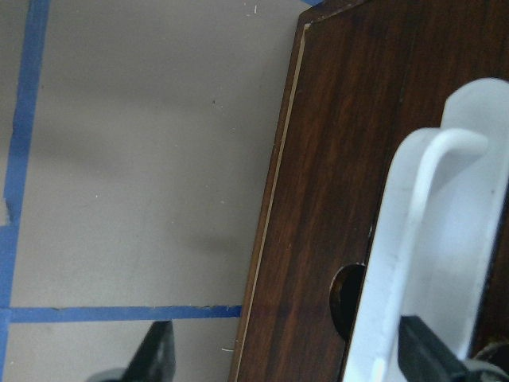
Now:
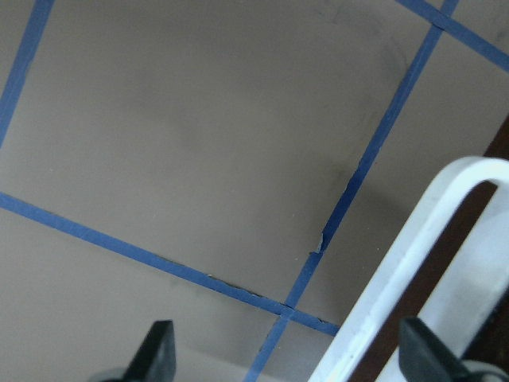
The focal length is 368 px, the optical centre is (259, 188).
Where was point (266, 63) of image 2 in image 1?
out of view
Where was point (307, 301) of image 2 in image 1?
[25, 291]
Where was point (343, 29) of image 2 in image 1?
out of view
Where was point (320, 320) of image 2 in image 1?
[55, 308]
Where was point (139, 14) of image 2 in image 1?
out of view
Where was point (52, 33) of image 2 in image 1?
out of view
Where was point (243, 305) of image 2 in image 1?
out of view
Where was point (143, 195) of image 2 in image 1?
out of view
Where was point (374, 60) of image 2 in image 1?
out of view
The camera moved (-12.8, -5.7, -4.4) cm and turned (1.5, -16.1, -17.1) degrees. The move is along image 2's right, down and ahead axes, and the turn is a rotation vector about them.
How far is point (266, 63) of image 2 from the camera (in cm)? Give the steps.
Match in image 1: out of view, so can't triangulate
Depth: about 25.3 cm
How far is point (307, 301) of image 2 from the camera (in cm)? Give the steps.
Match in image 1: (25, 291)
Lens distortion: small
With the camera's turn undone = (25, 291) rotated by (-1.5, 16.1, 17.1) degrees = (131, 237)
Disparity in x = 131 - 307 = -176 px
Pixels from centre = 131 - 259 = -128 px
Depth = (focal length * move right - pixels from centre * move ahead) / disparity = (368 * (-12.8) - (-128) * (-4.4)) / (-176) = (-4710.4 - 563.2) / (-176) = -5273.6 / (-176) = 30.0 cm
